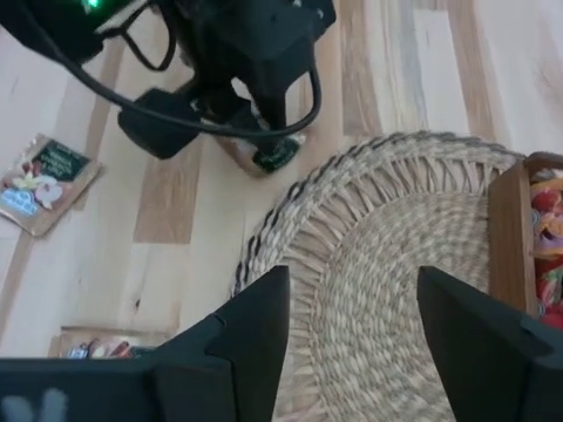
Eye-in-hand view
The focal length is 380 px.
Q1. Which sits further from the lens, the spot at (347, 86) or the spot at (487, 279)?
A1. the spot at (347, 86)

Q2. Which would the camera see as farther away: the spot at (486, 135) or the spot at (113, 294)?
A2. the spot at (486, 135)

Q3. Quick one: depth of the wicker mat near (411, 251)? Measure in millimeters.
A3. 316 millimetres

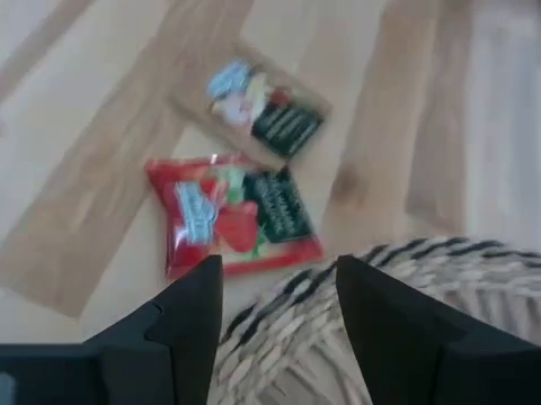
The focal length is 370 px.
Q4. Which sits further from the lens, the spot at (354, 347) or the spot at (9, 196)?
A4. the spot at (9, 196)

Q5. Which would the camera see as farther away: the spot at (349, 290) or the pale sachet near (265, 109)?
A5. the pale sachet near (265, 109)

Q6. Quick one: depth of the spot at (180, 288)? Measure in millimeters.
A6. 79 millimetres

